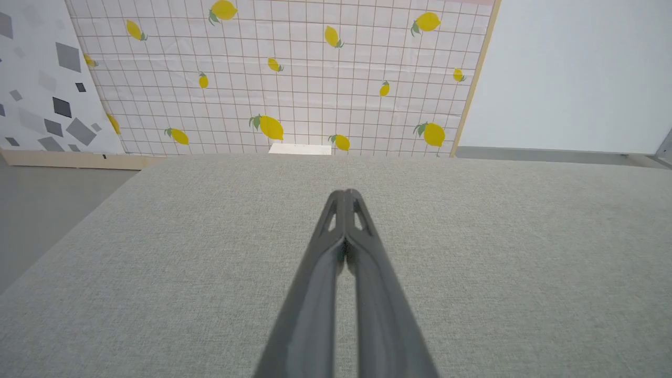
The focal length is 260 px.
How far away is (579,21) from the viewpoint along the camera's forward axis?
0.891 m

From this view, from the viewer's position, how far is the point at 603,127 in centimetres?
111.4

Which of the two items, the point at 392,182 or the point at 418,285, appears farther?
the point at 392,182

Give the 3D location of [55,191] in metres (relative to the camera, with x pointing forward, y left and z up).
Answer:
(0.913, 1.049, -0.045)

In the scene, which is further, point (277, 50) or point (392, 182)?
point (277, 50)

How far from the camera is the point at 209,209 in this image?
303mm

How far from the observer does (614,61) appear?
37.87 inches

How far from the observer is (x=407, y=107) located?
34.84 inches

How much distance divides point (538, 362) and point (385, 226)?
0.525ft

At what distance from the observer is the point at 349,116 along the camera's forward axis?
0.903m

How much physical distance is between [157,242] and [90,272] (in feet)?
0.196

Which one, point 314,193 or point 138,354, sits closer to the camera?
point 138,354

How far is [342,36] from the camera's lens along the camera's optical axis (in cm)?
76.5

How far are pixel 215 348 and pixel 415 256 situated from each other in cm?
18.2

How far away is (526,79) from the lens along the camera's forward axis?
100.6 cm

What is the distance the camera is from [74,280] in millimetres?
222

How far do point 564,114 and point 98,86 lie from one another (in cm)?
182.4

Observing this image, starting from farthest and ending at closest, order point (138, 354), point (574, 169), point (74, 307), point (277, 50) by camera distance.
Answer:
1. point (277, 50)
2. point (574, 169)
3. point (74, 307)
4. point (138, 354)

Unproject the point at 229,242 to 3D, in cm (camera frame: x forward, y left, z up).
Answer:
(25.9, 10.6, -6.4)

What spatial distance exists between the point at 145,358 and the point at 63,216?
1.001 m

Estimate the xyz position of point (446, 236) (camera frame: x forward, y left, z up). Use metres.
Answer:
(0.268, -0.118, -0.060)

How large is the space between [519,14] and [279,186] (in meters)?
1.094

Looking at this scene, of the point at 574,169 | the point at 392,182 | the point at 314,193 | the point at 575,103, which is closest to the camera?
the point at 314,193
